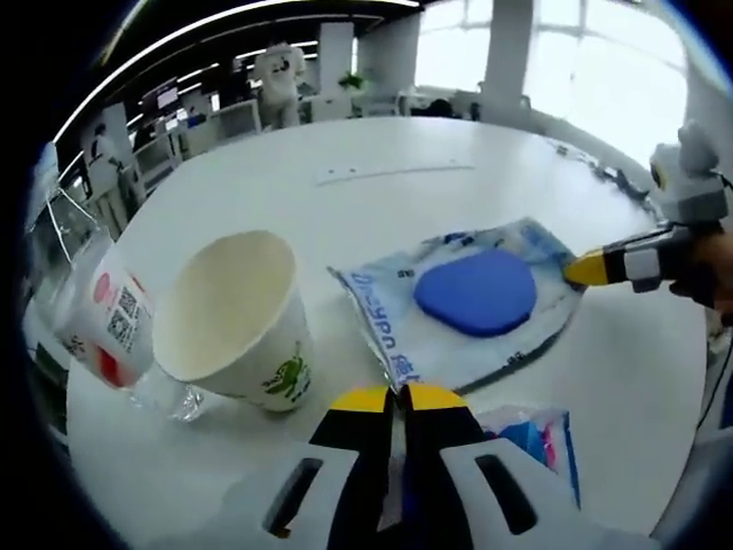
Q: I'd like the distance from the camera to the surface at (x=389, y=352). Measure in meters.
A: 0.136 m
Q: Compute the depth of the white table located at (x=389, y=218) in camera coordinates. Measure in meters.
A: 0.257 m
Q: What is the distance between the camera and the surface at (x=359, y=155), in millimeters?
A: 409 mm
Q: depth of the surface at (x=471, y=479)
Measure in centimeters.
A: 4.4 cm
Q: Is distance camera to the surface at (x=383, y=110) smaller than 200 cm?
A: nope
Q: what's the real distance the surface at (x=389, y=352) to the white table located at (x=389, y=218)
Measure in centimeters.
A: 16.3 cm
